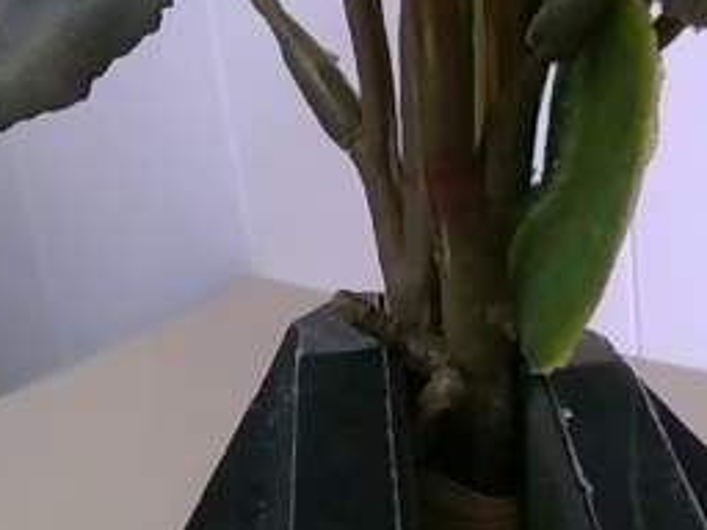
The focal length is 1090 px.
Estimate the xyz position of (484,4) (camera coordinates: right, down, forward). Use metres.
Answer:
(0.009, -0.018, 0.077)

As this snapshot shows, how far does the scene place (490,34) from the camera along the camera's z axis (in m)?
0.077

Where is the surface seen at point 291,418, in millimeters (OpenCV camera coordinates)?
(-4, 11, 76)

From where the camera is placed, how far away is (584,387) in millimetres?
79

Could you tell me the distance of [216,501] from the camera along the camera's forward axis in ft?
0.234

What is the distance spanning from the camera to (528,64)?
7.7 centimetres

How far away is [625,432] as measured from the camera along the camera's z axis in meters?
0.075

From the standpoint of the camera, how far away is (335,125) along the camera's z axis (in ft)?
0.304

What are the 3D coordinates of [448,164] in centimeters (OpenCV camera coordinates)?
(0.7, -0.7, 8.0)

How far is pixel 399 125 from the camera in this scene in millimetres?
83

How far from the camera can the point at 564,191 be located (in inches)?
3.00

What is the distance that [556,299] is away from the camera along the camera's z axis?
0.078 meters
